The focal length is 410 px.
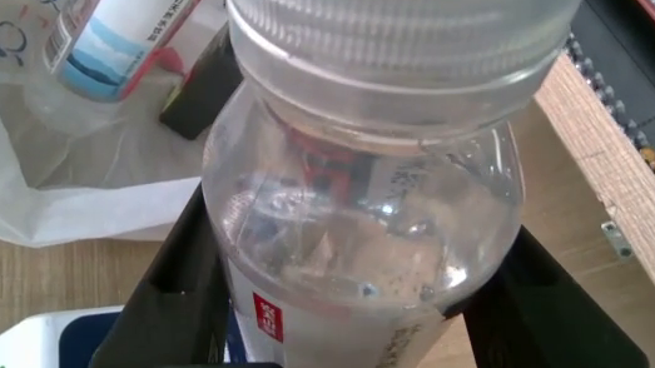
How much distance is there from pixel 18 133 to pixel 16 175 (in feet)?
0.179

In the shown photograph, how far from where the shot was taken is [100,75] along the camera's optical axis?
0.250 m

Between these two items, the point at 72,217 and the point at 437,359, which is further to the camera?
the point at 437,359

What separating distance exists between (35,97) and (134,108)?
7.0cm

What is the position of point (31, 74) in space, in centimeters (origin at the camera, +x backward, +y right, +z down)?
(-26.9, -20.6, -7.7)

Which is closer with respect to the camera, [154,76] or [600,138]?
[600,138]

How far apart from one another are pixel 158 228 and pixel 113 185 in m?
0.063

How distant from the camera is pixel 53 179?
24.9 cm

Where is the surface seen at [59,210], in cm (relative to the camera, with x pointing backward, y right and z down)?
(-20.2, -14.0, 1.4)

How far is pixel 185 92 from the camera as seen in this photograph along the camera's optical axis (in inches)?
12.42

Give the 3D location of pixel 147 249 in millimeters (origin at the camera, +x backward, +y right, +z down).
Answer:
(-267, -122, 44)

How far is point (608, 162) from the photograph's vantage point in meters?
0.213

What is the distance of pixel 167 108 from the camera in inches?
12.84

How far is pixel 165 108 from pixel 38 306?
17.7 centimetres

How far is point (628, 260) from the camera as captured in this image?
0.205 meters

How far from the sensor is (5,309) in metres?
0.199

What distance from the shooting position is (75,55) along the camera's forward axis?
0.242 m

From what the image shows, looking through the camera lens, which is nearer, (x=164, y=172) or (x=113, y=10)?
(x=113, y=10)

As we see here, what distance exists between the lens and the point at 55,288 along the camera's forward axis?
22.0cm

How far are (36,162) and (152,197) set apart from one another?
8.8 cm

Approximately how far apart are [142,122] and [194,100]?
4.6 cm
